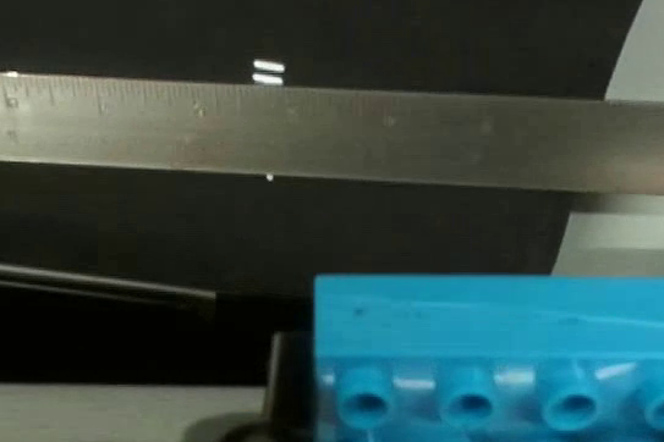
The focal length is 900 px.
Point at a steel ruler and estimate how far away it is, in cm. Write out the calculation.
Position in the image: (536, 143)
Edges: (214, 171), (218, 84)
Span in pixels = sqrt((218 - 214)^2 + (171 - 84)^2) = 87 px
Real span: about 2.6 cm
Distance = focal length * real span / span in pixels = 900 * 2.6 / 87 = 26.9 cm
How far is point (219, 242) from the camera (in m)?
0.288
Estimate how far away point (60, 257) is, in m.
0.292
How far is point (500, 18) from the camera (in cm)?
24.2
